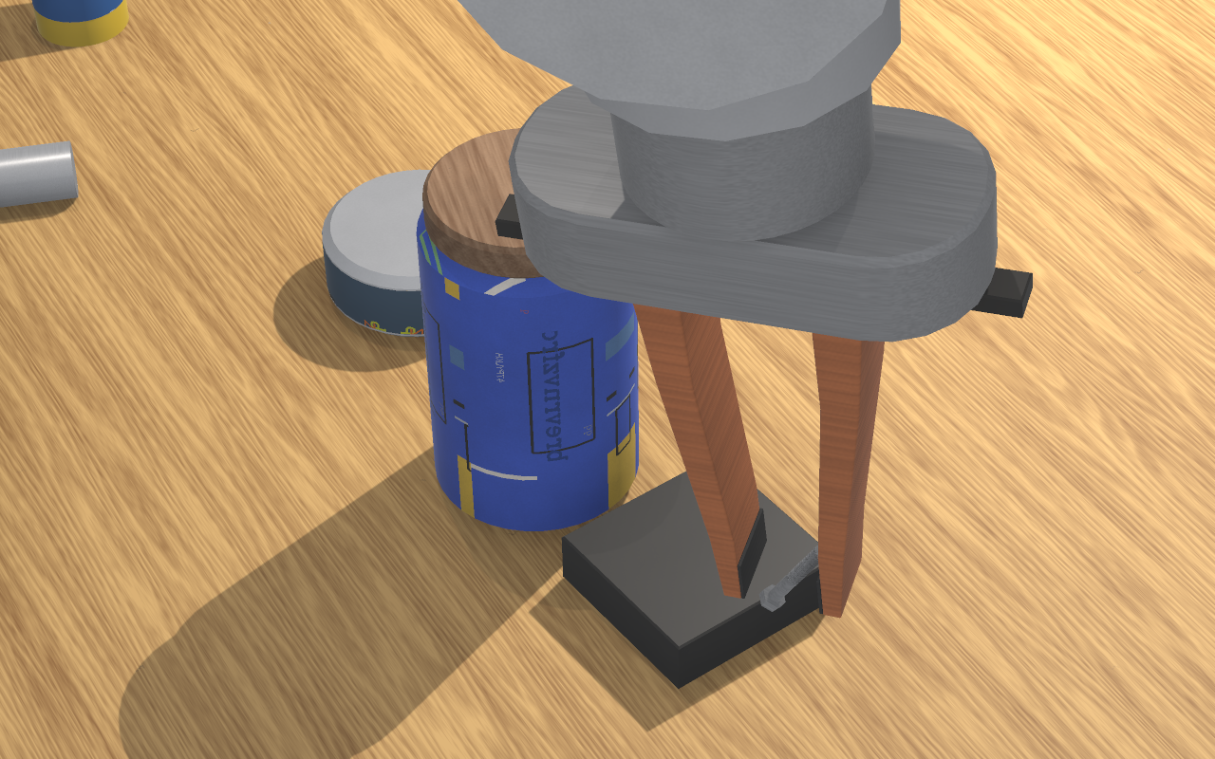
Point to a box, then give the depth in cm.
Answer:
[678, 580], 104.1 cm

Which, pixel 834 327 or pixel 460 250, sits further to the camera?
pixel 460 250

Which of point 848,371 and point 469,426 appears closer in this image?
point 848,371

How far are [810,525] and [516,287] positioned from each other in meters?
0.176

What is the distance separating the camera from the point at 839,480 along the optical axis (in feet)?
2.222

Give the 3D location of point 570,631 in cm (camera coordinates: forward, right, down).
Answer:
(105.4, -1.5, 10.0)

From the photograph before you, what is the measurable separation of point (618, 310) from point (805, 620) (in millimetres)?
145

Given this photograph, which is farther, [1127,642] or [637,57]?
[1127,642]

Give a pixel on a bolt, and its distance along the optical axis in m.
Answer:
[777,592], 0.738 m

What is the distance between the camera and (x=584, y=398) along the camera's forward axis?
1046mm

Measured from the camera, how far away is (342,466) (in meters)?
1.126

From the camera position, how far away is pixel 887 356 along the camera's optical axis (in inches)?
46.21

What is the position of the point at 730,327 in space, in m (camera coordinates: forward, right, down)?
(1.190, 0.055, -0.023)

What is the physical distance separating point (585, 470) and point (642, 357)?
11.6 centimetres

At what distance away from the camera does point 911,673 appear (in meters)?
1.035

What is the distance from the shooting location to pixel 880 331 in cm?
61.0

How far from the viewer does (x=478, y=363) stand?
1032 millimetres

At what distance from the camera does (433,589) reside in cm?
107.2

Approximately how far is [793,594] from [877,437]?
0.117 m
